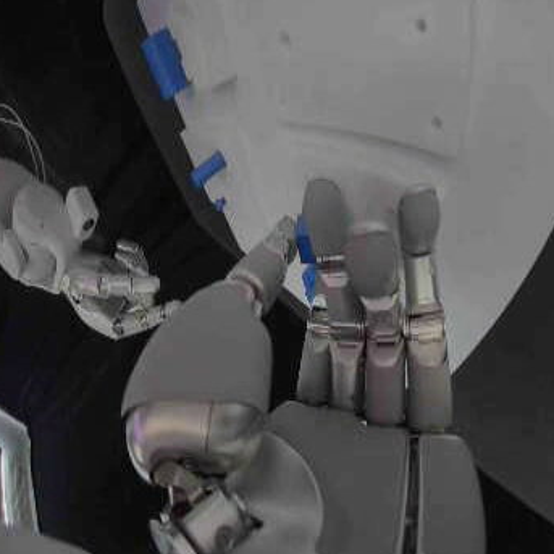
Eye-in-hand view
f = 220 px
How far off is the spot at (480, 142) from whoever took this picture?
About 6 cm
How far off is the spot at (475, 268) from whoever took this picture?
About 9 cm
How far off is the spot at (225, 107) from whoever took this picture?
About 17 cm
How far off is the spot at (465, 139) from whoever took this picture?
About 6 cm
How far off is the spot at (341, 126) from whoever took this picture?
About 11 cm
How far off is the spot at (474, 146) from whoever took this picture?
About 6 cm
